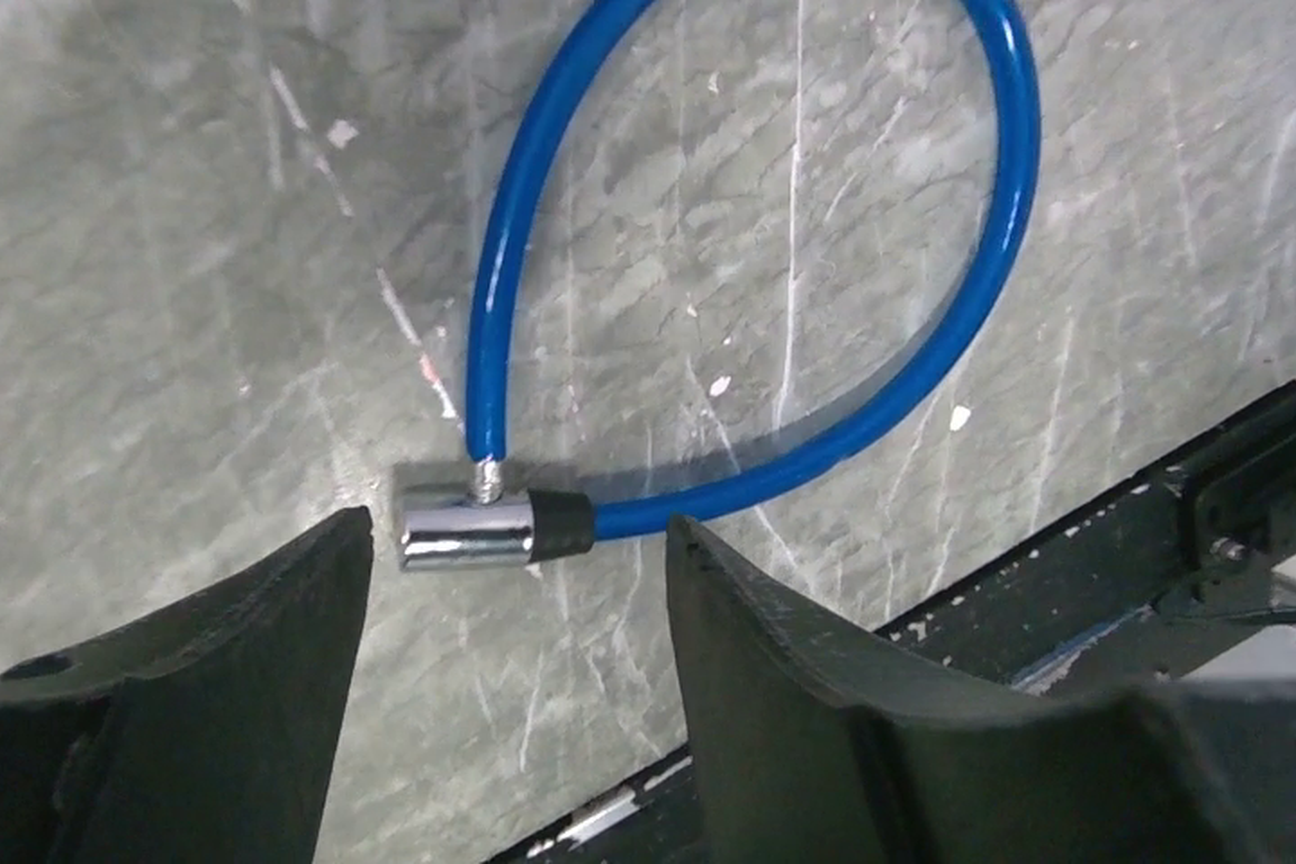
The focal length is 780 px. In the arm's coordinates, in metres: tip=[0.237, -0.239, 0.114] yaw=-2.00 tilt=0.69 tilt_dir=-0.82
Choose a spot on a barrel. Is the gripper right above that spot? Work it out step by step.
Barrel: pixel (468, 531)
Spot straight below the gripper: (432, 415)
Offset right in the image ≈ 0.007 m
Offset up in the image ≈ -0.031 m
Image right, in the arm's axes = (cos(yaw), sin(yaw)) = (cos(-2.00), sin(-2.00)) = (-0.416, -0.909)
Image up, in the arm's axes = (-sin(yaw), cos(yaw)) = (0.909, -0.416)
Move = offset right * image right + offset up * image up = 0.007 * (-0.416, -0.909) + (-0.031) * (0.909, -0.416) = (-0.031, 0.007) m
Goal = tip + move = (0.237, -0.239) + (-0.031, 0.007) = (0.206, -0.232) m
Distance to move = sqrt((-0.031)^2 + 0.007^2) = 0.032 m
Lined up (within 0.02 m)? 0.032 >= 0.02, so no
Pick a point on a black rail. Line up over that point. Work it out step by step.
Black rail: pixel (1226, 521)
Spot straight below the gripper: (432, 415)
Offset right in the image ≈ 0.356 m
Offset up in the image ≈ -0.066 m
Image right, in the arm's axes = (cos(yaw), sin(yaw)) = (cos(-2.00), sin(-2.00)) = (-0.416, -0.909)
Image up, in the arm's axes = (-sin(yaw), cos(yaw)) = (0.909, -0.416)
Move = offset right * image right + offset up * image up = 0.356 * (-0.416, -0.909) + (-0.066) * (0.909, -0.416) = (-0.208, -0.296) m
Goal = tip + move = (0.237, -0.239) + (-0.208, -0.296) = (0.029, -0.535) m
Distance to move = sqrt((-0.208)^2 + (-0.296)^2) = 0.362 m
Lined up before the move (within 0.02 m)? 0.362 >= 0.02, so no
